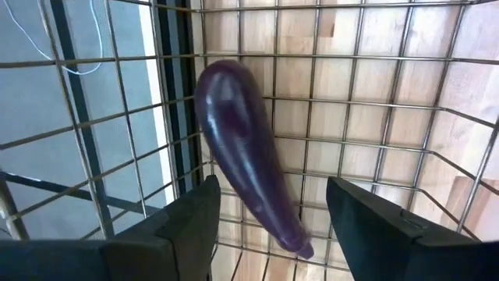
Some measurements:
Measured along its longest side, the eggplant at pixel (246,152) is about 12.6 centimeters.
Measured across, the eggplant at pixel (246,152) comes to 3.8 centimeters.
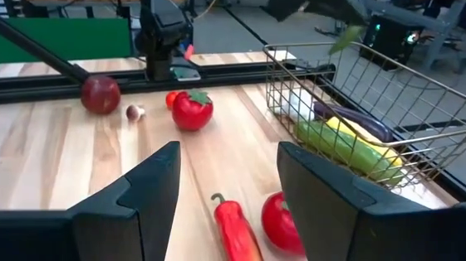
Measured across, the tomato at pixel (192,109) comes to 6.7 centimeters.
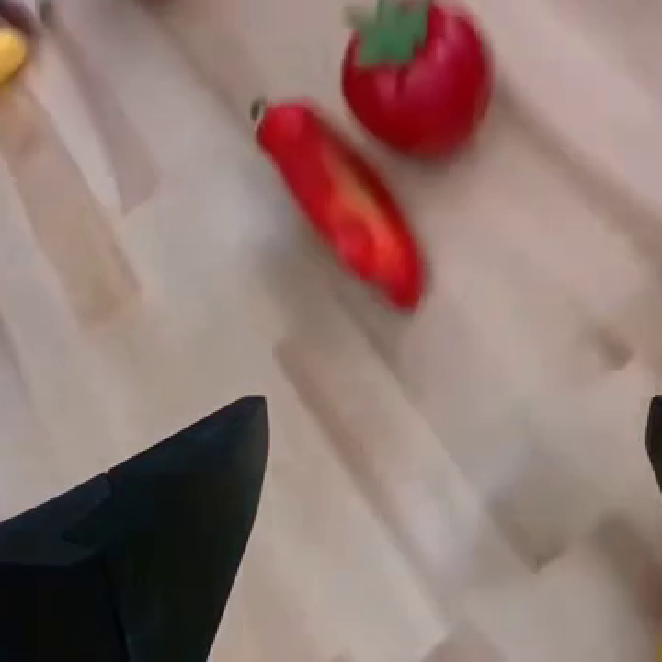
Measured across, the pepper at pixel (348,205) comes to 3.9 centimeters.
